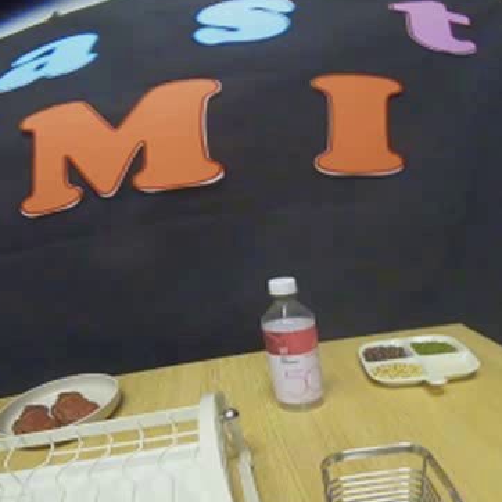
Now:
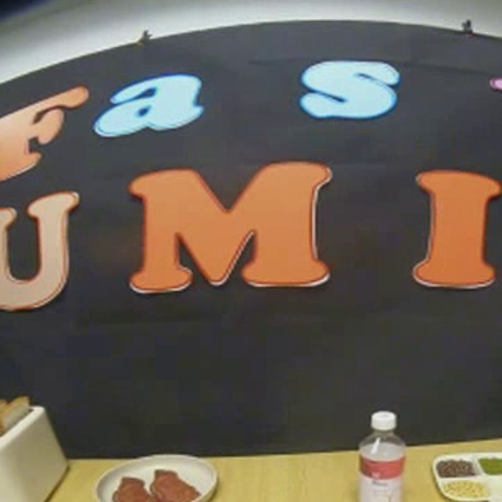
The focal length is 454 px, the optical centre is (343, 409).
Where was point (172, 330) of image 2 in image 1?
[66, 249]
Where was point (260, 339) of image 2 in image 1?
[155, 245]
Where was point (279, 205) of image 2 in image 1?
[168, 117]
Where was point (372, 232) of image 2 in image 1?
[266, 124]
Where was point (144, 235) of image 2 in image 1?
[34, 163]
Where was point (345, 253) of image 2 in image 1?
[241, 154]
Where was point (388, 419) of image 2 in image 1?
[288, 283]
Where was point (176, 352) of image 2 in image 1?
[72, 273]
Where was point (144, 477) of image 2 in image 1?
[47, 402]
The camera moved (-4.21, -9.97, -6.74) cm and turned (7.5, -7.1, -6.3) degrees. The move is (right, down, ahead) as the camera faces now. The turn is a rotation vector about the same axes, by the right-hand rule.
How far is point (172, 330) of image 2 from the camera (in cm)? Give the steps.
Match in image 1: (66, 249)
Lens distortion: too large to triangulate
Estimated depth ~ 76.4 cm
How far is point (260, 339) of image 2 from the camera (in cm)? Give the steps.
Match in image 1: (155, 245)
Lens distortion: too large to triangulate
Estimated depth ~ 78.2 cm
